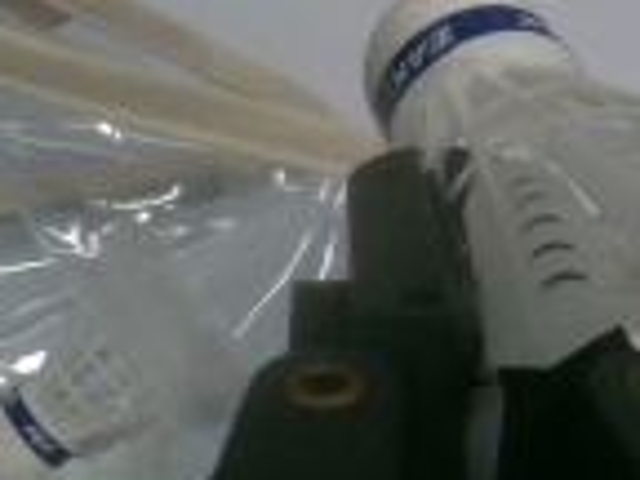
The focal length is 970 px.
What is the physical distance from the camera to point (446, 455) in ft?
0.27

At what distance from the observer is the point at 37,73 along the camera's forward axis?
0.586 feet

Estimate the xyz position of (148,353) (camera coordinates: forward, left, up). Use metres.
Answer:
(0.306, 0.053, -0.035)

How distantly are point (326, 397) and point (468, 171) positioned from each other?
4.4 cm

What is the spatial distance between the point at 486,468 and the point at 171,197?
252 mm

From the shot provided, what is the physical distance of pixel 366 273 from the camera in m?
0.09

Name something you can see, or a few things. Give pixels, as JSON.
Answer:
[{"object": "blue-banded cork", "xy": [460, 42]}]

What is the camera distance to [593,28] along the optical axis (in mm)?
393

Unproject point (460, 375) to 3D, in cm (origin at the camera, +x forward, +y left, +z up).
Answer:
(8.3, -1.2, -1.1)

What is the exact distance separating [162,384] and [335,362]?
9.24 inches

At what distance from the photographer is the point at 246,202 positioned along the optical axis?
0.33 metres

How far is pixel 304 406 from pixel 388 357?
13 millimetres

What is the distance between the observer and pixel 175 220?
321mm

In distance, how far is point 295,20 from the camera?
36.1 centimetres

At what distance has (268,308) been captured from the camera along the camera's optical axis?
0.32 meters
